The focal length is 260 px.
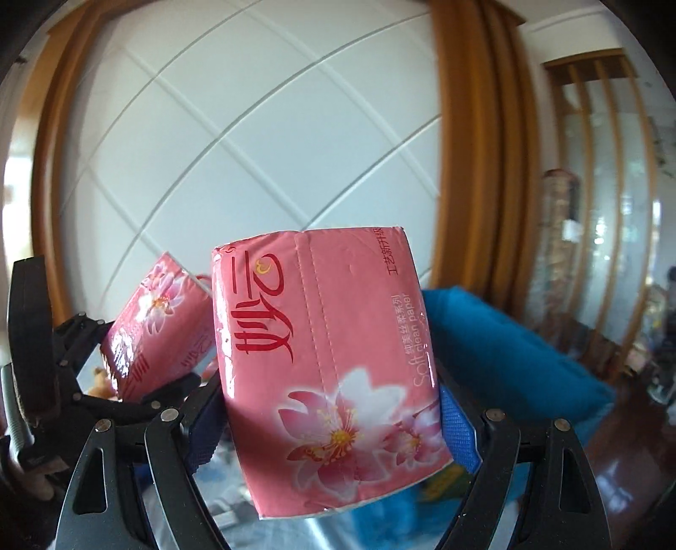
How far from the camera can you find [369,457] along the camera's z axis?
81 mm

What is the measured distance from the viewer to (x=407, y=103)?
28.93 inches

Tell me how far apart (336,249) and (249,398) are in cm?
6.5

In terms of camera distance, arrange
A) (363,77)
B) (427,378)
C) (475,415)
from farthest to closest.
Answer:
1. (363,77)
2. (427,378)
3. (475,415)

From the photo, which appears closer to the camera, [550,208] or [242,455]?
[242,455]

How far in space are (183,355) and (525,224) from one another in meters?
1.128

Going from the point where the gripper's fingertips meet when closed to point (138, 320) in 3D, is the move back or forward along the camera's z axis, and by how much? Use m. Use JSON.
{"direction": "forward", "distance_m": 0.028}

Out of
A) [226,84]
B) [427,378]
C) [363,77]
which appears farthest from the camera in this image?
[363,77]

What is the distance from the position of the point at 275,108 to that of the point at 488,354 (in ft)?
3.084

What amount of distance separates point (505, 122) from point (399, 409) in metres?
1.076

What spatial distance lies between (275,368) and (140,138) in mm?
1005

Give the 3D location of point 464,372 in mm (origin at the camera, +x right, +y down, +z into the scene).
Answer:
(353, 221, 608)

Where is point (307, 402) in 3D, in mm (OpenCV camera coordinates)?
(-8, 38, 82)

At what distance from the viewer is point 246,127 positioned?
2.256 feet

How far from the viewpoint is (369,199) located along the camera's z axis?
833mm

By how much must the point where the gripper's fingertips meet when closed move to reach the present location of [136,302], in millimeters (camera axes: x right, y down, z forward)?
(-160, -25, 38)

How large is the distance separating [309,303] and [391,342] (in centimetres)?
3.4

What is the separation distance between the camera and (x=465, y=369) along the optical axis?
0.608 metres

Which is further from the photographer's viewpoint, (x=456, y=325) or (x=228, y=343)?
(x=456, y=325)

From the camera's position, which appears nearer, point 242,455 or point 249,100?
point 242,455

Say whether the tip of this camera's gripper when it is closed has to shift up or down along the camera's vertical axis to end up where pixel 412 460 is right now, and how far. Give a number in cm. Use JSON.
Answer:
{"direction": "down", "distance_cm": 3.2}

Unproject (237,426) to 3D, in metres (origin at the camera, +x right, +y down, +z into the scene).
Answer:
(-0.033, 0.048, 0.078)

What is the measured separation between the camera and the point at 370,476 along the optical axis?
7.8cm

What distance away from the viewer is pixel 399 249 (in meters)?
0.113

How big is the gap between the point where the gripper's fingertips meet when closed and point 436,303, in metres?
0.674

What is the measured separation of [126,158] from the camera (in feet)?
2.034

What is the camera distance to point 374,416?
3.33 inches
